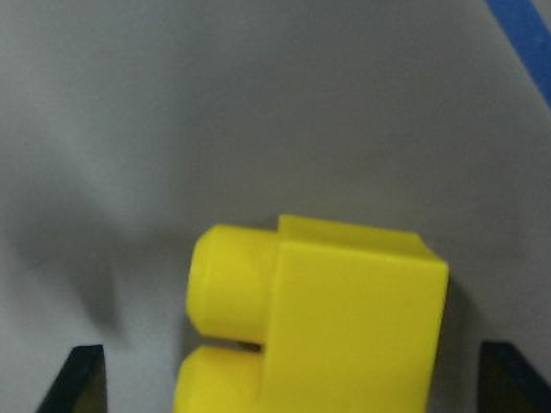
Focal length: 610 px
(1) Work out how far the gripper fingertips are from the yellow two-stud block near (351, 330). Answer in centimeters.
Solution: ~3.9 cm
